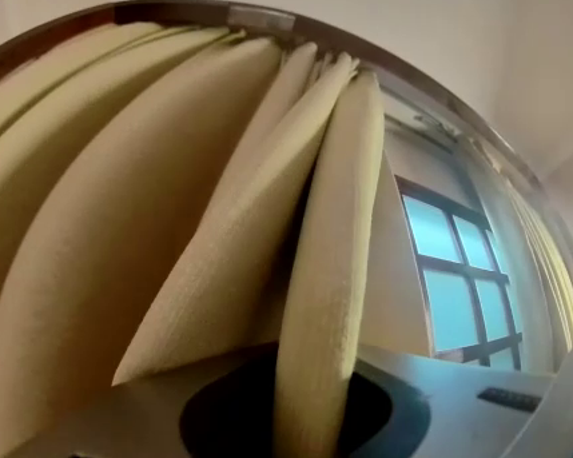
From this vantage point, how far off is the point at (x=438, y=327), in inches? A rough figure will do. Depth: 15 inches.
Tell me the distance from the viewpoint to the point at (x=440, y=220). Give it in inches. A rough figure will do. It's about 23 inches away.
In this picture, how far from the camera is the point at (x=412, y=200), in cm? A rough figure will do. That's 60 centimetres.
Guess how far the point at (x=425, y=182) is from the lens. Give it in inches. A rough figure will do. The point at (x=425, y=182) sits about 27 inches away.
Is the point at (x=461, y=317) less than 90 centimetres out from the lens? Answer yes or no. yes
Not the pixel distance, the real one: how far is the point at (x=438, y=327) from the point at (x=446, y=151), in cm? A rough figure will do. Straight line: 98 centimetres.
